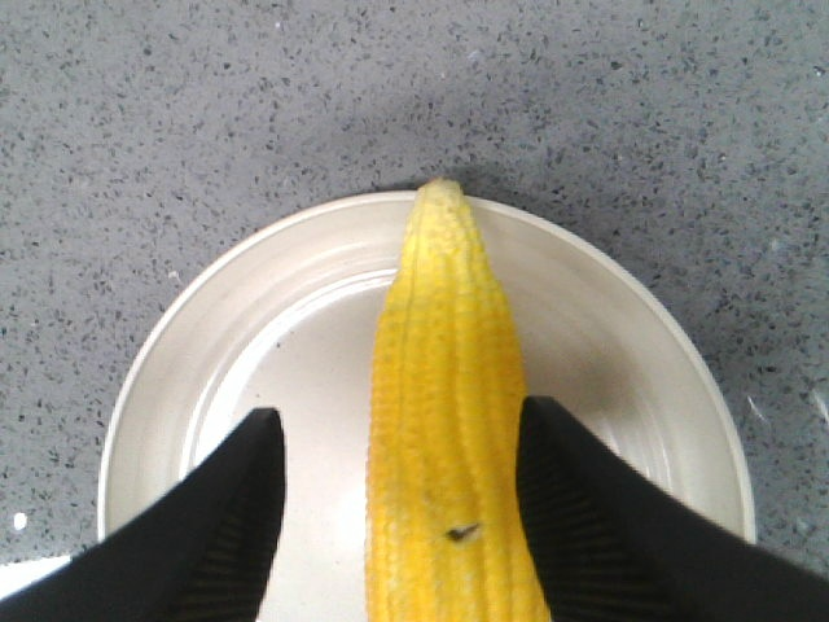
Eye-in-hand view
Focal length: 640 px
Sideways distance, fingertips to the corn in cm?
right 1.3

quick one: wrist camera frame, up or down for the fingers to point at the corn
down

How far should the end effector advance along its axis to be level with the corn in cm?
2.7

